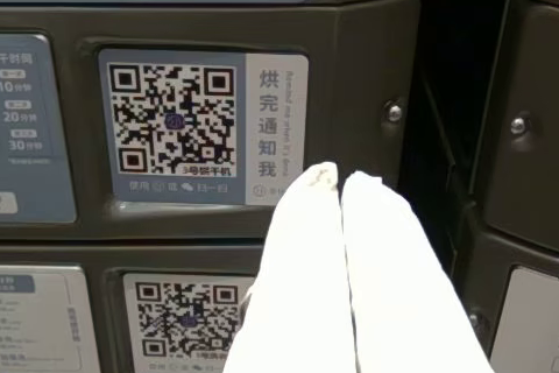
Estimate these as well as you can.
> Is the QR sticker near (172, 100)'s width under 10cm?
yes
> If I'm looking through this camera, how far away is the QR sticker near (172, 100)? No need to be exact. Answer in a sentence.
The depth is 38cm.
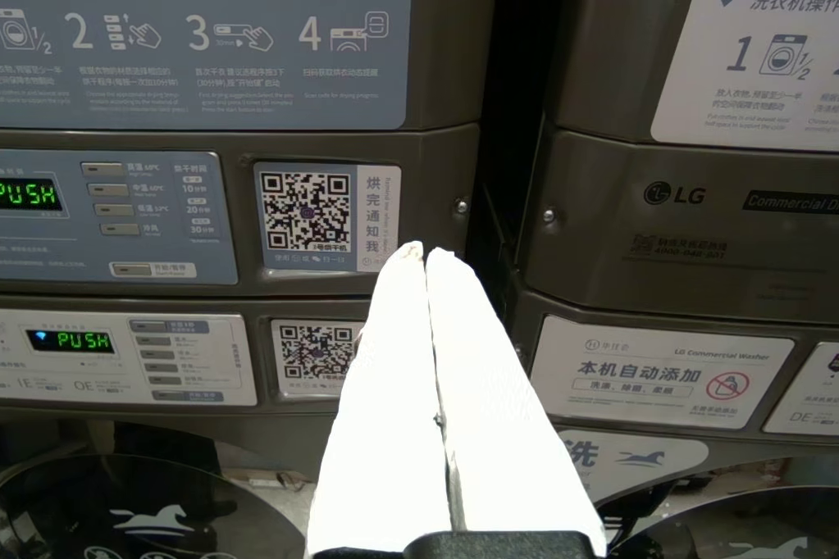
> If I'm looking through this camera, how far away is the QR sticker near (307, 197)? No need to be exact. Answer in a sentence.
The depth is 38cm.
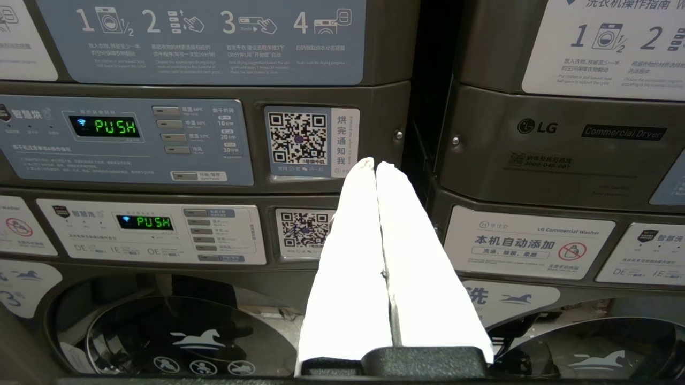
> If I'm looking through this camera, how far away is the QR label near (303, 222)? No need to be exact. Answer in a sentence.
The depth is 46cm.
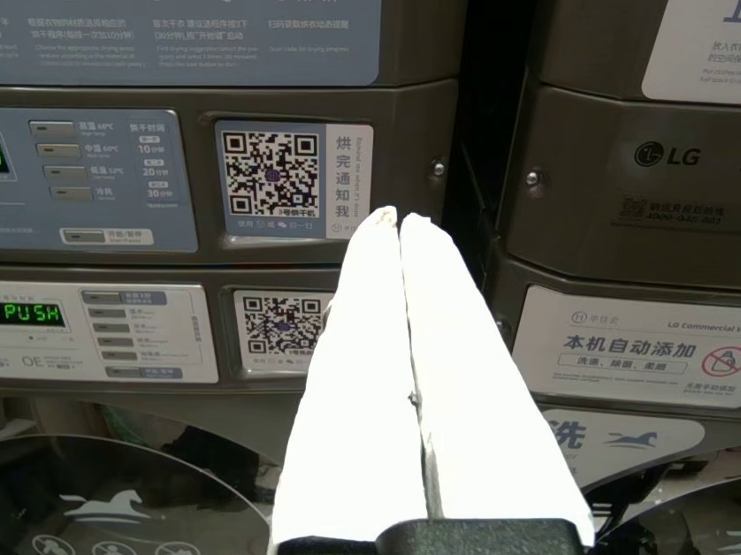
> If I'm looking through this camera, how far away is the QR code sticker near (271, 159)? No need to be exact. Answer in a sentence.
The depth is 38cm.
